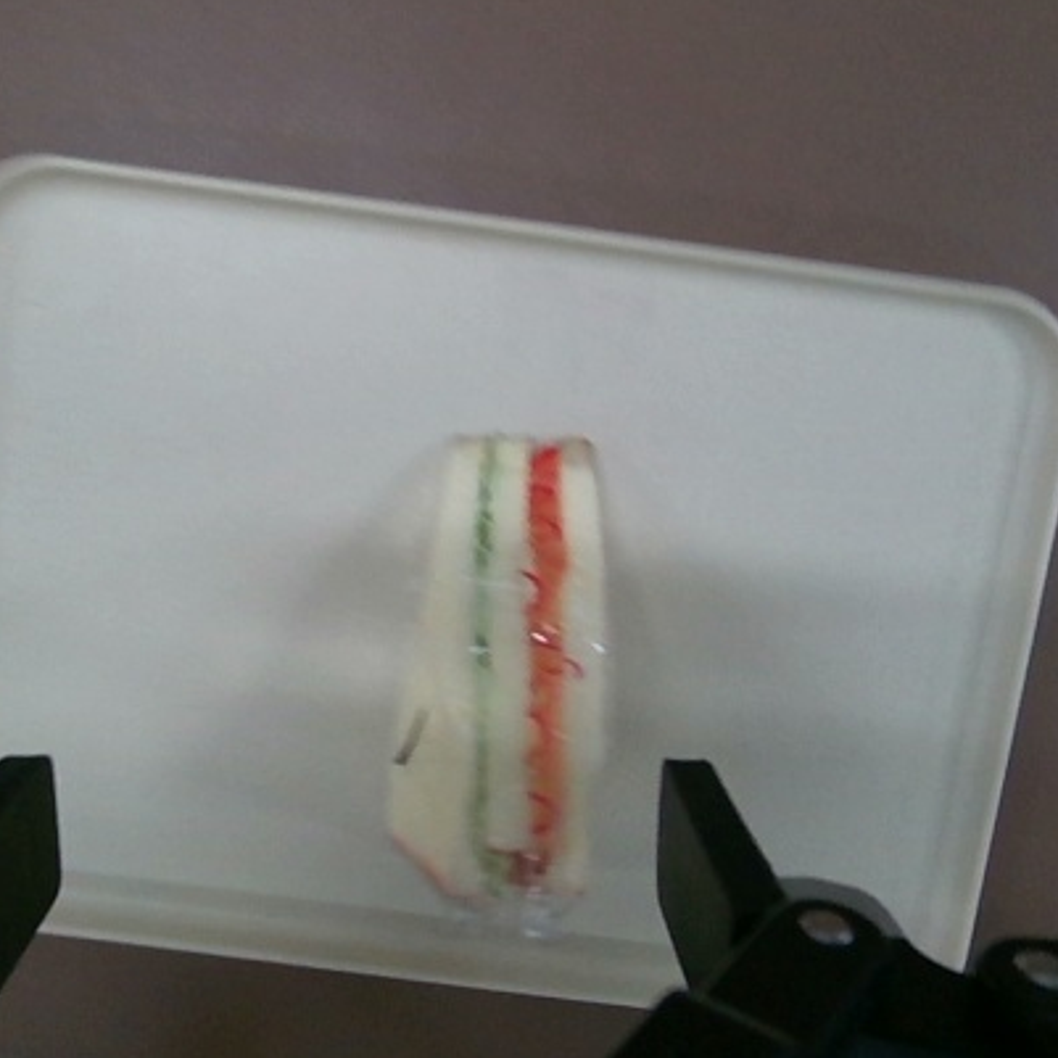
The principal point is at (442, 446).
Q: In mm, what is the displacement from the camera's optical center to the sandwich? Use the axes x right, y down, z forward.
A: (21, 64, 311)
